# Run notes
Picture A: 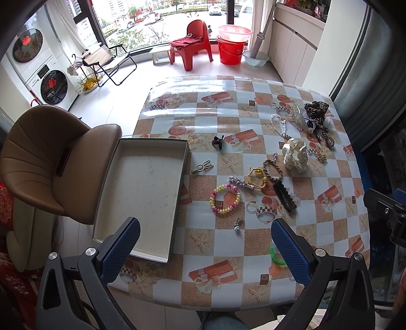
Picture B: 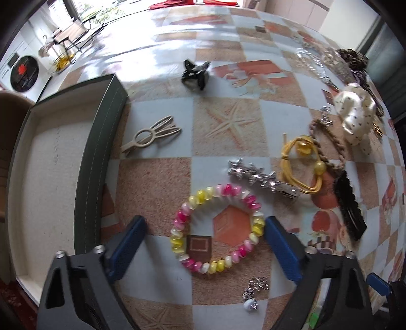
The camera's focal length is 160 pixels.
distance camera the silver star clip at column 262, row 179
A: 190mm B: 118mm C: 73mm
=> B
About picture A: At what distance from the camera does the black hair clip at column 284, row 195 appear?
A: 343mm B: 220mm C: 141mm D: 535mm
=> A
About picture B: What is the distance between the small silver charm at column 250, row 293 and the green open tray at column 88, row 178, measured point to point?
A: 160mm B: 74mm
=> A
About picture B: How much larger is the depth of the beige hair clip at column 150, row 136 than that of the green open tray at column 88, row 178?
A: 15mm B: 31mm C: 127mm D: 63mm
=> B
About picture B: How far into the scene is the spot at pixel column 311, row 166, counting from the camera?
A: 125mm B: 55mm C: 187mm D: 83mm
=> A
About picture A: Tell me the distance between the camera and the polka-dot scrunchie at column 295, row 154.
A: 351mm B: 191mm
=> A
